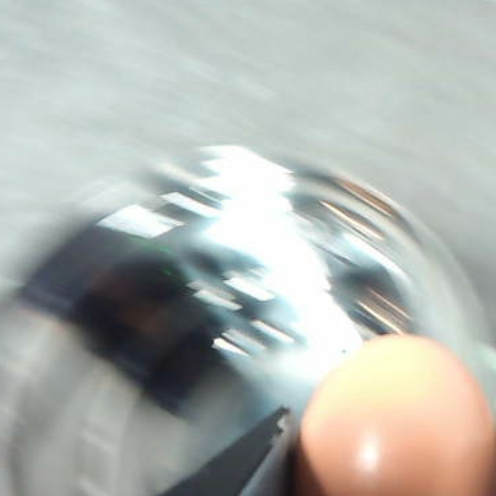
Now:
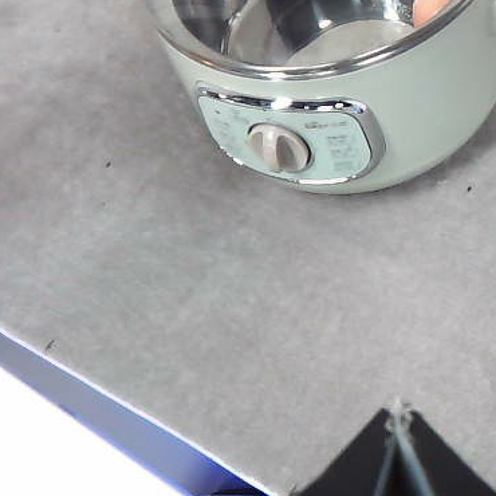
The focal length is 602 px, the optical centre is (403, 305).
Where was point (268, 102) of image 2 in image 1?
out of view
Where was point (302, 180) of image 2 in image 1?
out of view
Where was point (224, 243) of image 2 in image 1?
out of view
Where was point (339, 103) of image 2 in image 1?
out of view
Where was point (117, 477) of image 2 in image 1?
out of view
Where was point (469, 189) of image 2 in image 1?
out of view
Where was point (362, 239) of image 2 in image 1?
out of view
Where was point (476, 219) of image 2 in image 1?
out of view
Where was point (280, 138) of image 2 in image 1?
out of view
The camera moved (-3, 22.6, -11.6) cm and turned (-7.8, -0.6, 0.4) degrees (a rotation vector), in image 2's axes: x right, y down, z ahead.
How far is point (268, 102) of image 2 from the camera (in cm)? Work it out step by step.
Same point in image 1: out of view, so can't triangulate
Depth: about 35.3 cm
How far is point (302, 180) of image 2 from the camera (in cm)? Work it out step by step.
Same point in image 1: out of view, so can't triangulate
Depth: about 41.1 cm
